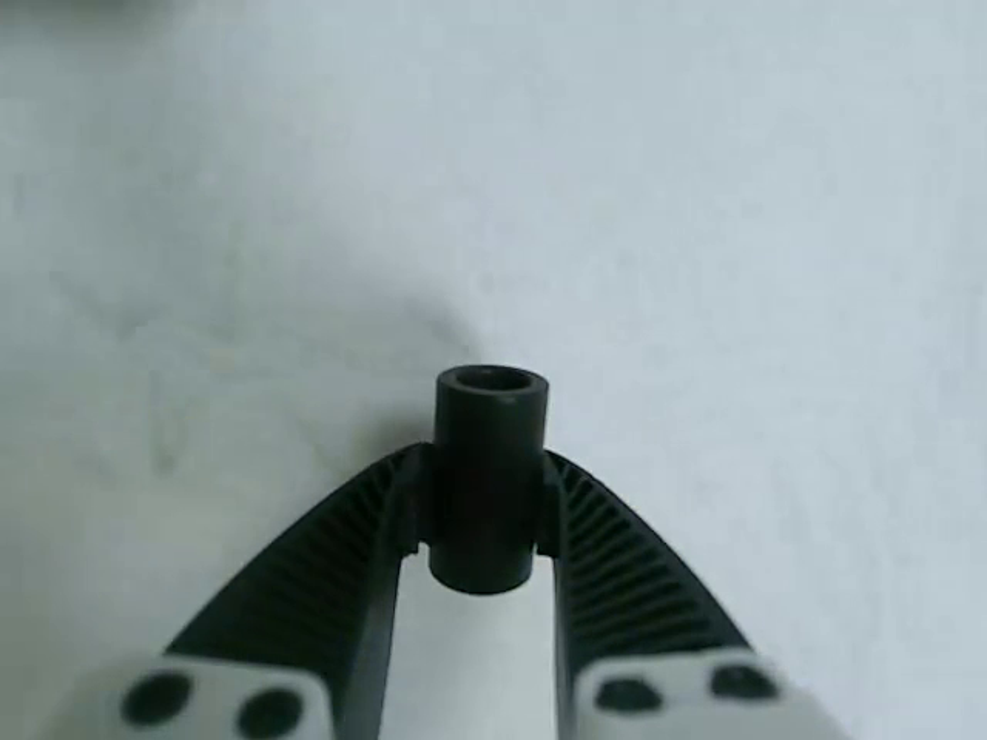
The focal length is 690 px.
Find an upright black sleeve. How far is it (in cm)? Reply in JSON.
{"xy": [489, 446], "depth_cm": 11.9}
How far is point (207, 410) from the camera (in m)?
0.14
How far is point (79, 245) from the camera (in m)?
0.14
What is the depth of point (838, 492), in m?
0.15
